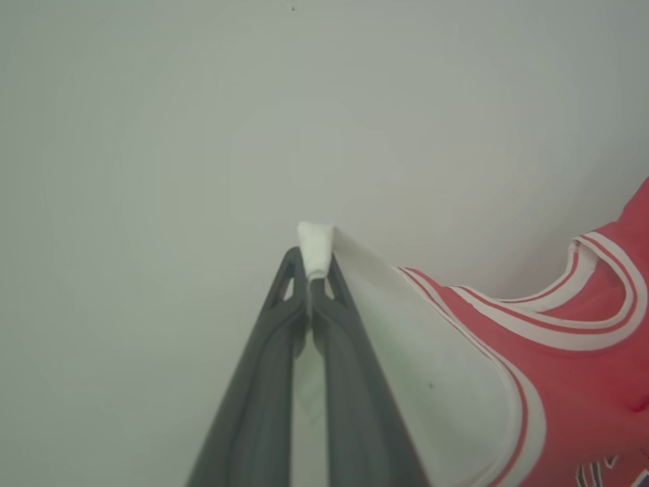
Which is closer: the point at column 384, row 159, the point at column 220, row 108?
The point at column 220, row 108
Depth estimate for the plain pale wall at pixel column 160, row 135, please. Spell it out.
Twenty-six centimetres
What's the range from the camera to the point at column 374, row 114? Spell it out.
Thirty centimetres
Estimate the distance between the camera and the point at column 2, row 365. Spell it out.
Twenty-nine centimetres
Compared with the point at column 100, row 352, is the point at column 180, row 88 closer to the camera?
Yes
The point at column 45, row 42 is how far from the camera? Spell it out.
Twenty-three centimetres
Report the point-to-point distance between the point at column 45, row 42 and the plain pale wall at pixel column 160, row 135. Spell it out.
Eleven centimetres
